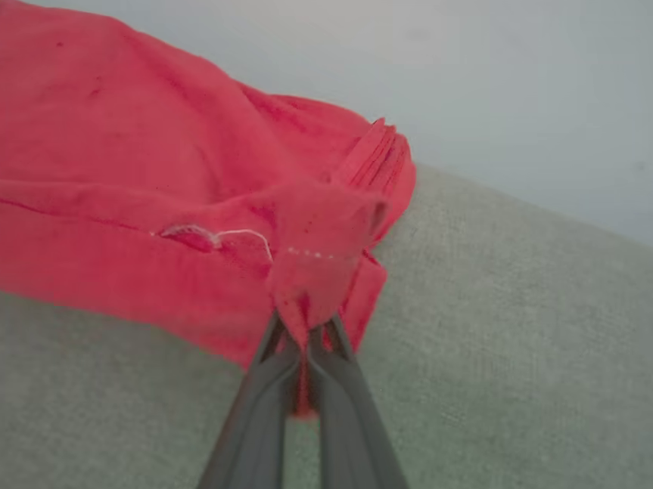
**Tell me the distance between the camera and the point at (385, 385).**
About 17.6 cm from the camera.

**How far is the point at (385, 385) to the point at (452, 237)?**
About 9.8 cm, straight-line.

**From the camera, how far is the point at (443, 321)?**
Somewhere near 19.8 cm.

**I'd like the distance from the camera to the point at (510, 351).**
Approximately 19.6 cm.

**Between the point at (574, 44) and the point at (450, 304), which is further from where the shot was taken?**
That's the point at (574, 44).

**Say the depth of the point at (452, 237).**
It's about 22.8 cm away.

